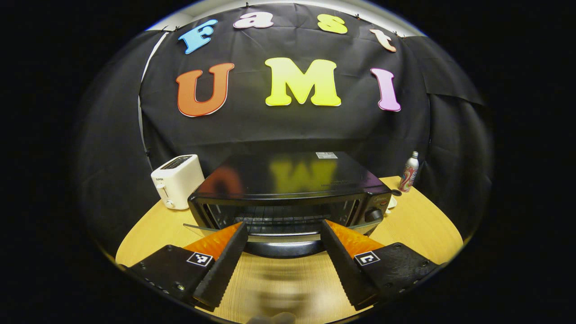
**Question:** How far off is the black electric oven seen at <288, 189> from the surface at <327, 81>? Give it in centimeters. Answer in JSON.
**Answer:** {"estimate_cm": 60.5}

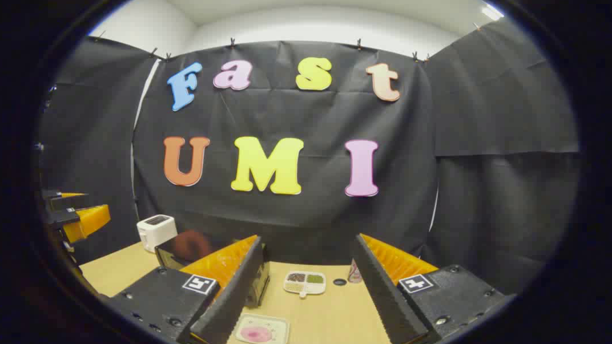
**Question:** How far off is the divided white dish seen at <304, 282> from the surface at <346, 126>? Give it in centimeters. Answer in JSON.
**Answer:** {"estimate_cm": 77.5}

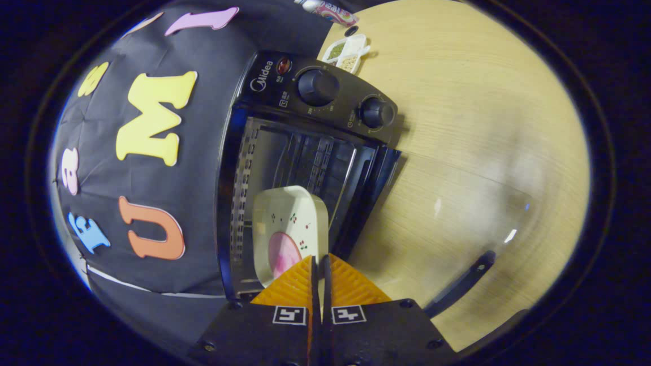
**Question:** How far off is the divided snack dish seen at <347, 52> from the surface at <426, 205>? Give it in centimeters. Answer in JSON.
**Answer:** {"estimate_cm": 36.1}

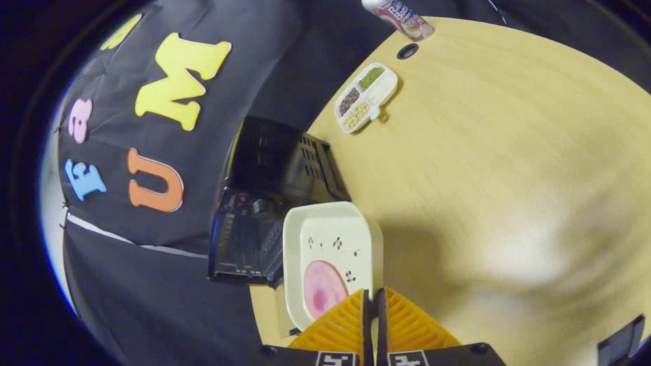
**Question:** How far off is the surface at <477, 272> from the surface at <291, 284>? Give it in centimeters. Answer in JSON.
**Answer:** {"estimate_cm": 20.0}

